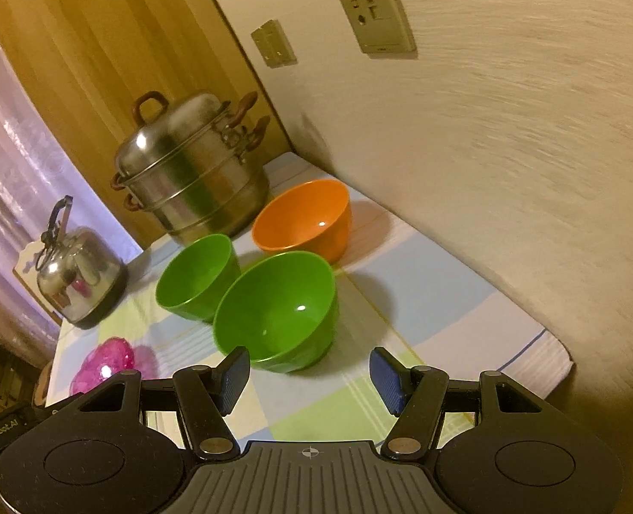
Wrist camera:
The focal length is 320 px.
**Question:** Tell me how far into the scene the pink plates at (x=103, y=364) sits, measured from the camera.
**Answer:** 18.6 inches

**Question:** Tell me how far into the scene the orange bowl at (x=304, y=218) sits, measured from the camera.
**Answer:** 20.1 inches

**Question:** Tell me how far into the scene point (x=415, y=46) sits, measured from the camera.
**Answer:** 8.9 inches

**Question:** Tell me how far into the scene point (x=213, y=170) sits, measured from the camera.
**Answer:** 21.5 inches

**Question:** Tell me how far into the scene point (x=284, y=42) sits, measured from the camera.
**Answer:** 17.7 inches

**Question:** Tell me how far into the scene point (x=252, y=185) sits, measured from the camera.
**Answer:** 24.5 inches

